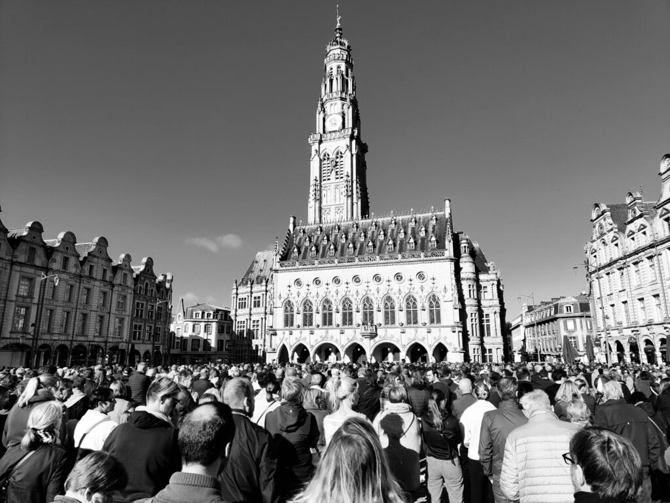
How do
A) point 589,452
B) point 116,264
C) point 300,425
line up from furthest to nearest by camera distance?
1. point 116,264
2. point 300,425
3. point 589,452

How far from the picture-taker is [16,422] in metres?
5.80

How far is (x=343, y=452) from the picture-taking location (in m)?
2.27

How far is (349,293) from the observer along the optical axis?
4675 cm

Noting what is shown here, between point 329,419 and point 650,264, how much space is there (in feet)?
120

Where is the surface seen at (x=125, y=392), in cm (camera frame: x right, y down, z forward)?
(-359, 242, 705)

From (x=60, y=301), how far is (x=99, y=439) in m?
39.3

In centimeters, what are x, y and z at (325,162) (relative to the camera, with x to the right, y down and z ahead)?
(-149, -1389, 6450)

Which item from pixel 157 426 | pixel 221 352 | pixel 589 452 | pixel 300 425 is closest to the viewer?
pixel 589 452

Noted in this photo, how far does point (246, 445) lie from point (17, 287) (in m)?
39.3

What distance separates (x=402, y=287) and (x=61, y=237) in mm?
33822

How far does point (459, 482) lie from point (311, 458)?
2.38 metres

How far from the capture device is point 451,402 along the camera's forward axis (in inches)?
338

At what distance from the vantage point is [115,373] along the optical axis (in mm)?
14875

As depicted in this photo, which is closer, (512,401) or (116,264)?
(512,401)

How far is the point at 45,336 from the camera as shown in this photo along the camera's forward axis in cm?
3569

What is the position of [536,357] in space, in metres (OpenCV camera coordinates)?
(37.52, 19.76, 76.50)

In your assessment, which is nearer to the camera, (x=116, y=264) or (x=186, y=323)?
(x=116, y=264)

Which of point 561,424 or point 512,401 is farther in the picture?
point 512,401

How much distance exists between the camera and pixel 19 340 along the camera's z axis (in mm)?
33812

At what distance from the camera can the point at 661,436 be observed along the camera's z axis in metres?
5.82

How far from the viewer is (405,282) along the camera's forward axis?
148 feet

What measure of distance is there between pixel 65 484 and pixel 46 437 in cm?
168
